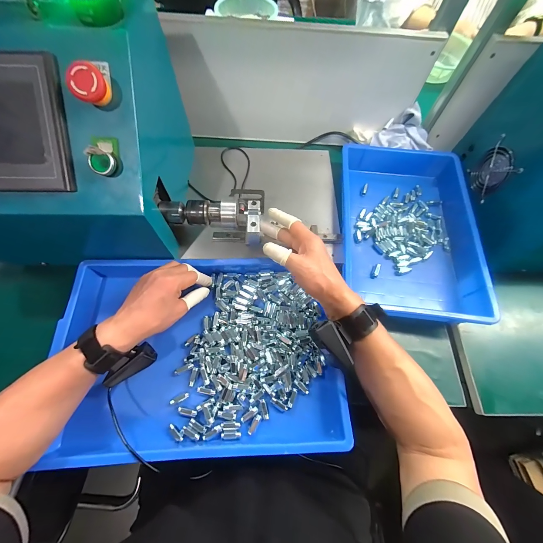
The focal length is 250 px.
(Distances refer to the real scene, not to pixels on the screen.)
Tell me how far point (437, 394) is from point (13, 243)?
715 mm

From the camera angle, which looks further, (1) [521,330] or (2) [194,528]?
(1) [521,330]

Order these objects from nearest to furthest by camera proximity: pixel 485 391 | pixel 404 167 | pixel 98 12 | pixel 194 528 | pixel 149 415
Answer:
pixel 194 528 < pixel 98 12 < pixel 149 415 < pixel 485 391 < pixel 404 167

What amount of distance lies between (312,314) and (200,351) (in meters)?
0.19

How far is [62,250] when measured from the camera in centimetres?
52.4

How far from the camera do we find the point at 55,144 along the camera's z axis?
0.983ft

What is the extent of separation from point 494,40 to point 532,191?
0.863 ft

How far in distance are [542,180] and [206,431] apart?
640 millimetres

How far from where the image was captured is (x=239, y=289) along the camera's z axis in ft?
1.48

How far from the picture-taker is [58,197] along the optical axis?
0.32 meters

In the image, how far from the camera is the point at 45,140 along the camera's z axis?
0.30m

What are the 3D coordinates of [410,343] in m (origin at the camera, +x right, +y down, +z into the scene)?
(0.244, 0.126, 0.441)

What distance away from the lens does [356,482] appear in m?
0.46

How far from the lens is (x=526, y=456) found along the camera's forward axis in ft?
2.06

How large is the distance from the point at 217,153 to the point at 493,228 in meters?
0.57

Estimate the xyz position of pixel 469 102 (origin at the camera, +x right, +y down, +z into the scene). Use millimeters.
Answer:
(405, -345, 513)

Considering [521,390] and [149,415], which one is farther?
[521,390]

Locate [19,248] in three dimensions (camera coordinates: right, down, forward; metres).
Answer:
(-0.464, -0.043, 0.462)

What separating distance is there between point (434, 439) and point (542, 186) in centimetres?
41.6

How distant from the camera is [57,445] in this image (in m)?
0.35

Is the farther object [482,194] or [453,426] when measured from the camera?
[482,194]

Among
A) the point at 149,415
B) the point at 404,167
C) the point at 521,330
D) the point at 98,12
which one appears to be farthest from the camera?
the point at 404,167

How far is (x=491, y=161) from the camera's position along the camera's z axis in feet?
1.54
